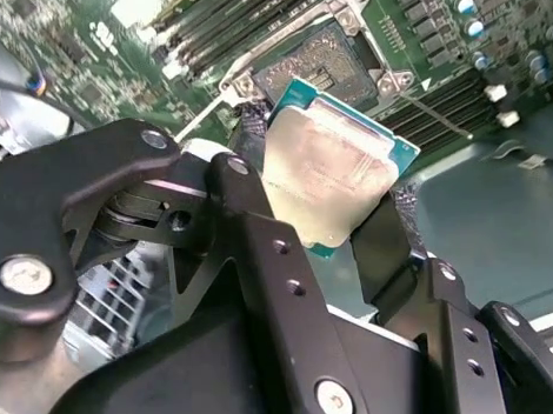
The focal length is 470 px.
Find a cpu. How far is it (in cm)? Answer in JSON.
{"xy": [332, 168], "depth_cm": 14.3}
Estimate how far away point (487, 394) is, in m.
0.080
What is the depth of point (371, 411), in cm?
7.2
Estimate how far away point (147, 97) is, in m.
0.291
